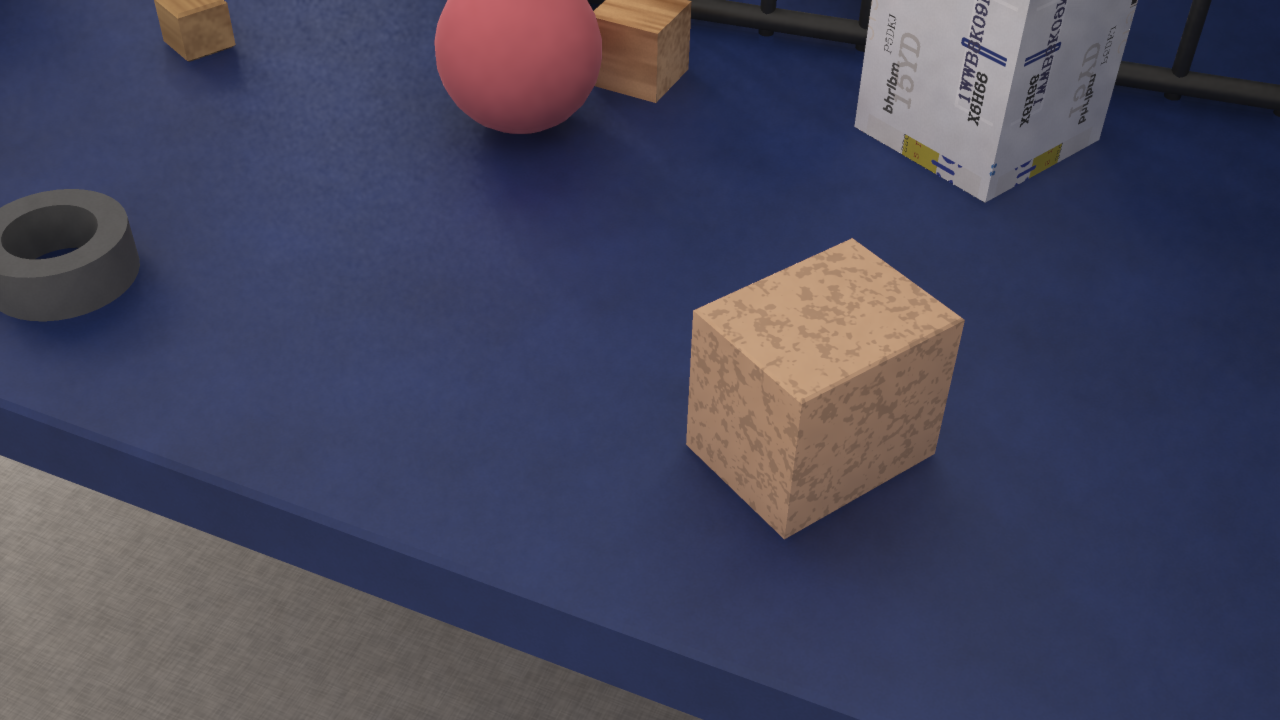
The box at <819, 383> sits 36.8 cm from the camera.
From the lens, the block at <643, 46> is about 56.8 cm away.
The depth at the cube at <195, 26> is 59.4 cm.
The distance between the lens and the surface at <850, 64> is 60.9 cm.
Measured from the camera, the surface at <719, 126> is 56.9 cm away.
Taking depth into account, the block at <643, 46> and the cube at <195, 26> are 19.7 cm apart.
Straight-line distance, the surface at <770, 336> to the box at <819, 383>: 2.3 cm.
The surface at <71, 319> lies at roughly 47.0 cm from the camera.
